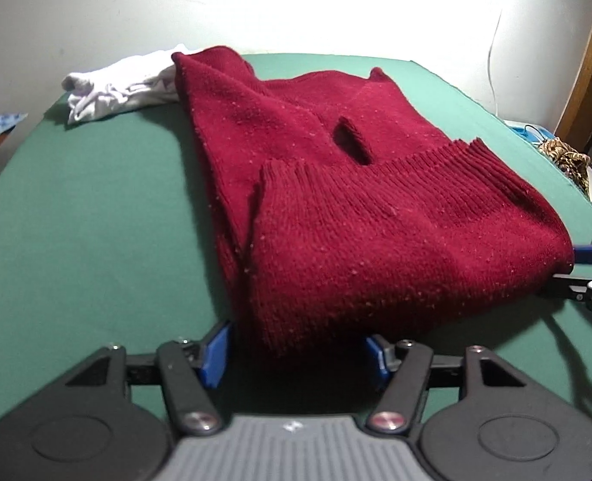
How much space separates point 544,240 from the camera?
16.8 centimetres

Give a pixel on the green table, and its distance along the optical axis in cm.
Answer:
(71,222), 21.2 cm

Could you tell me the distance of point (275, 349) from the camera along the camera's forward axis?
11.2cm

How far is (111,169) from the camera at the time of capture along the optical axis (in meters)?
0.264

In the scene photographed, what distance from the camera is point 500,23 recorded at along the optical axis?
634 millimetres

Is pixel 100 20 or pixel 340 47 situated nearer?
pixel 100 20

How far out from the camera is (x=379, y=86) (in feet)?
1.244

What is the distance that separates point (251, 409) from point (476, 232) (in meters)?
0.167

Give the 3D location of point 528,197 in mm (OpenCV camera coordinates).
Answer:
(170, -33, 190)

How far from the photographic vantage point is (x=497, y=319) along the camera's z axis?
174mm

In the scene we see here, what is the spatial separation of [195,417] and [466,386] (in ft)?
0.218

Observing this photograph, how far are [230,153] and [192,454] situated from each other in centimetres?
21.4

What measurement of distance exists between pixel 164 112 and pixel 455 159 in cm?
33.0

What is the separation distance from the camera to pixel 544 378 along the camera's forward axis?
0.473 feet

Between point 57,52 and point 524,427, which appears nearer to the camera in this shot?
point 524,427

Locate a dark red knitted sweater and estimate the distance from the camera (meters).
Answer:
(372,204), 0.172 meters

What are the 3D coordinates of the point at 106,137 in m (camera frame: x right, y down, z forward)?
(-0.217, -0.120, 0.309)

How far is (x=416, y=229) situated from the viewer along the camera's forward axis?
0.153 meters

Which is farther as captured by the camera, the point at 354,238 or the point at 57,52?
the point at 57,52

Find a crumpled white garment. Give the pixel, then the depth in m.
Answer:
[123, 88], 0.341 m
